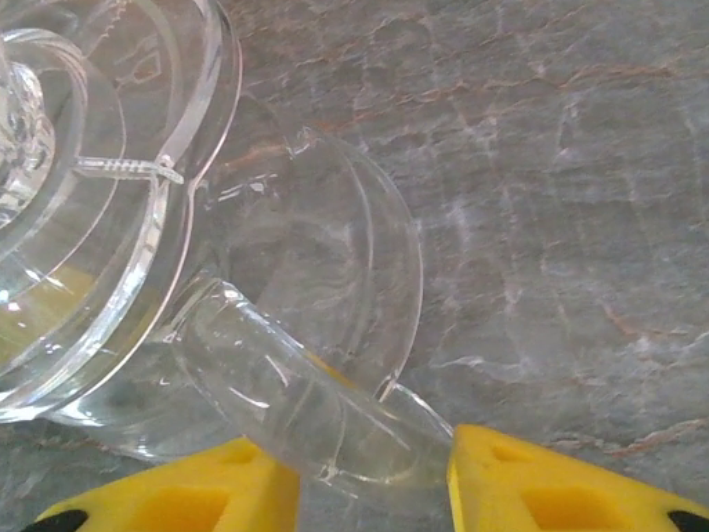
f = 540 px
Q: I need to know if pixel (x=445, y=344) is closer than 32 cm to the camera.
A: Yes
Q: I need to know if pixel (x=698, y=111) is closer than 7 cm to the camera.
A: No
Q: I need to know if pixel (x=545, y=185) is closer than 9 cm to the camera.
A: No
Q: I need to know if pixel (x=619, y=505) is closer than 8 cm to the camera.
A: Yes
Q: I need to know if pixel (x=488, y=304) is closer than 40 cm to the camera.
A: Yes
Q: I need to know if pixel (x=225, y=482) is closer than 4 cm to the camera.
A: No
